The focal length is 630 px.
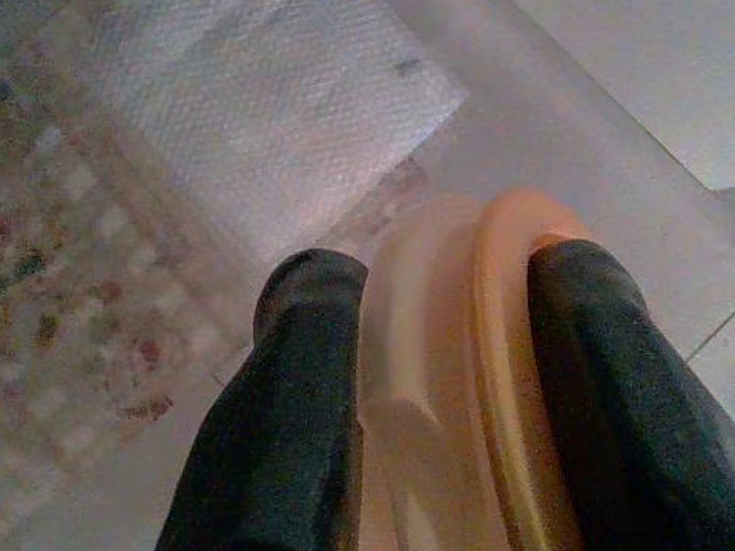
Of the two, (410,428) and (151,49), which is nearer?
(410,428)

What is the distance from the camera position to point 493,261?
77 mm

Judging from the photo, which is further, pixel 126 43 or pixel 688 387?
pixel 126 43

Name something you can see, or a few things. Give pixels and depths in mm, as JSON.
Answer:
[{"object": "round orange container", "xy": [484, 389], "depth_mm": 65}, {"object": "patterned mat", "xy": [46, 234], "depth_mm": 633}]

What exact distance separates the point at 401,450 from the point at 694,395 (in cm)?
3.0

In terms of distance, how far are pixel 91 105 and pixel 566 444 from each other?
2.173ft

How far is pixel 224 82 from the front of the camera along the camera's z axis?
606 mm

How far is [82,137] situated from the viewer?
2.053ft

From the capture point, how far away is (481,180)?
1.938 ft

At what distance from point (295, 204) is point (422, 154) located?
133 millimetres

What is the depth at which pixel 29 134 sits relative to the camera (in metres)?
0.63

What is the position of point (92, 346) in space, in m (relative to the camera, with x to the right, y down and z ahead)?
(-0.273, 0.070, 0.631)

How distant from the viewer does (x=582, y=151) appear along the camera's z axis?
23.11 inches

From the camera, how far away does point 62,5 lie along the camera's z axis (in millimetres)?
625

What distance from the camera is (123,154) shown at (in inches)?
24.45

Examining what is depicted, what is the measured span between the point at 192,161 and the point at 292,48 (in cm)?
14.8

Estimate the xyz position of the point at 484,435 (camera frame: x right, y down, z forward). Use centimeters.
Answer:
(1.2, 1.6, 6.3)
